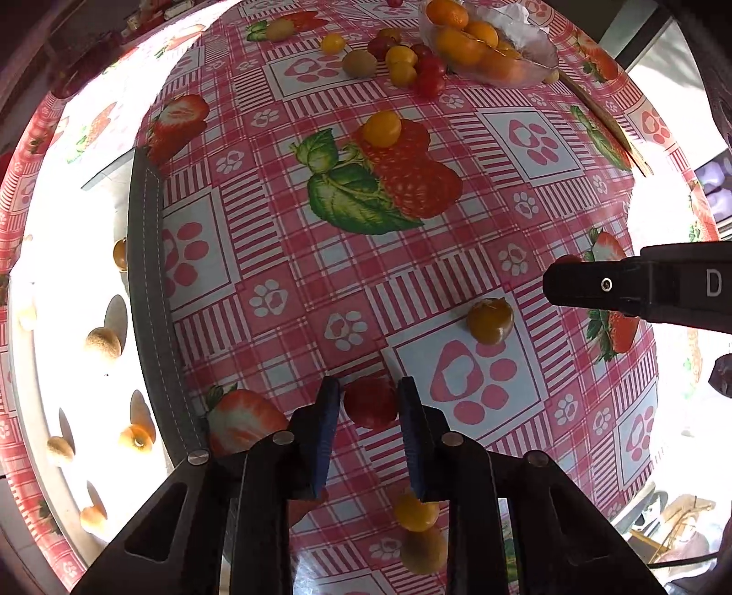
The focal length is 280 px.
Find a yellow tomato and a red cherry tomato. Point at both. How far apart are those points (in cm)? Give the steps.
Yellow tomato: pixel (382, 129), depth ≈ 13.1 cm
Red cherry tomato: pixel (371, 403), depth ≈ 11.5 cm
Difference in the image plane ≈ 13.8 cm
Depth difference = 13.1 − 11.5 = 1.6 cm
Total distance = √(difference in the image plane² + depth difference²) = √(13.8² + 1.6²) = 13.9 cm
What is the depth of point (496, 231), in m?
0.14
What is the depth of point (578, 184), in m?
0.15
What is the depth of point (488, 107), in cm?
15.7
